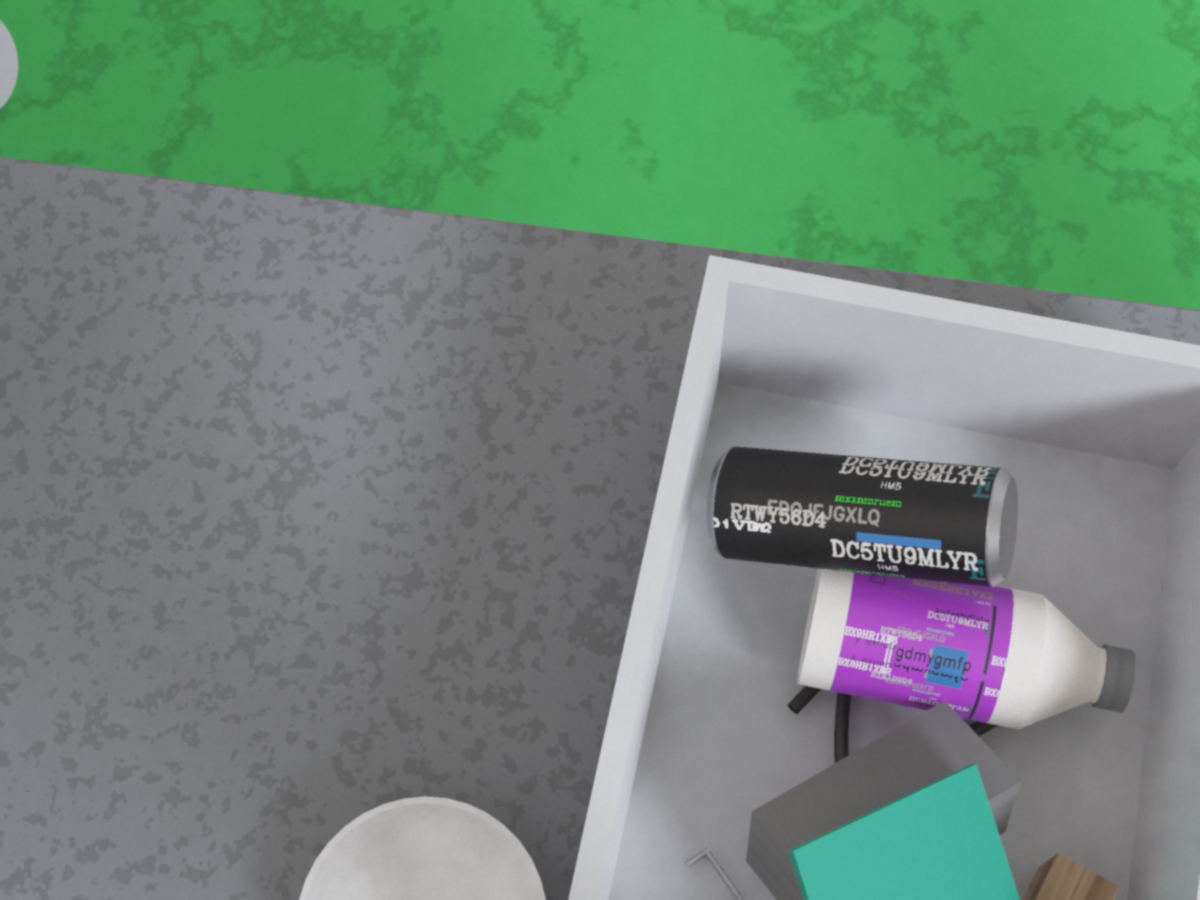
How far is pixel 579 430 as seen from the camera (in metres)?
0.935

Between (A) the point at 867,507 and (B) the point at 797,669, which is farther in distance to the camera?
(B) the point at 797,669

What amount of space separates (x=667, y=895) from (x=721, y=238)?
1110 millimetres

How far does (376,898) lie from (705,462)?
0.272 m

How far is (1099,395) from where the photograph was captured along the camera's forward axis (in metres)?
0.859

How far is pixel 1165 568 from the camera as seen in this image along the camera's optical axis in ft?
2.934

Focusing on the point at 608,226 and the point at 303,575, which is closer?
the point at 303,575

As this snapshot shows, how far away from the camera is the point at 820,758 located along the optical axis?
0.867 metres

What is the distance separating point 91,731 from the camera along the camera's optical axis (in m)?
0.881

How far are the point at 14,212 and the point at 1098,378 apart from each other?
584mm

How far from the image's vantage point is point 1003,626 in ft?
2.686

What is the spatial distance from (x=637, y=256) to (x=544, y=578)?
188 millimetres

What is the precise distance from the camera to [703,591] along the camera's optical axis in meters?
0.899

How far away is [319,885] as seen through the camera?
827mm

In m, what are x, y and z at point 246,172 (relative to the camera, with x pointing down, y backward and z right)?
(-0.294, -1.903, -0.375)

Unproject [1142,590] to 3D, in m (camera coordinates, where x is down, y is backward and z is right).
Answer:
(0.070, -0.895, 0.271)

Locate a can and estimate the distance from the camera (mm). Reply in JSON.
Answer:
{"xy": [864, 515], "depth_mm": 793}
